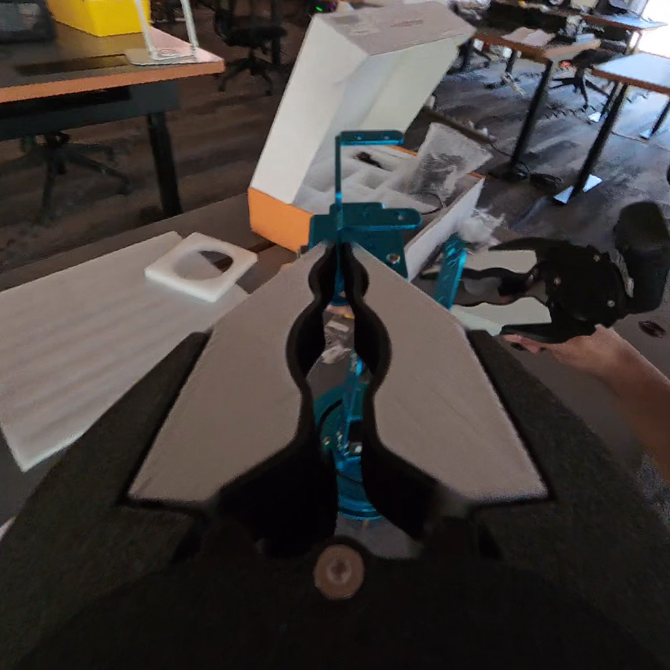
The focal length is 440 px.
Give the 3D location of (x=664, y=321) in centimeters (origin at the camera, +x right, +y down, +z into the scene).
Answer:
(51.7, -2.8, 67.2)

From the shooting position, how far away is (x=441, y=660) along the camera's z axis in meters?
0.048

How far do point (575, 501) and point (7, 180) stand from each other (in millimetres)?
2778

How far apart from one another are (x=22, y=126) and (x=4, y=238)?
100.2cm

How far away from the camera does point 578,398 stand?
1.830ft

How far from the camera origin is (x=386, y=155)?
2.791ft

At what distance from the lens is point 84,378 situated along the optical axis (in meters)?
0.519

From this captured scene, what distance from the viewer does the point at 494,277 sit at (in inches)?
15.45

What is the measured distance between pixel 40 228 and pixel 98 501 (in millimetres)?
2273

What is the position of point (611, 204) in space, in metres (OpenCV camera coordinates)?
(1.711, -0.823, 2.579)

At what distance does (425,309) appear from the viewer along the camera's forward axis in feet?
0.334

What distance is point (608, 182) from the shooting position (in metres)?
2.768

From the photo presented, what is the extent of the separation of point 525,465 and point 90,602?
0.199 ft

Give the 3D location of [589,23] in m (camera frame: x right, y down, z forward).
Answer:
(2.098, -2.576, 3.264)

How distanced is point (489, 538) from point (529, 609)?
0.011 meters

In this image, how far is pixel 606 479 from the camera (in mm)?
68

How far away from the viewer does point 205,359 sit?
8.9 cm
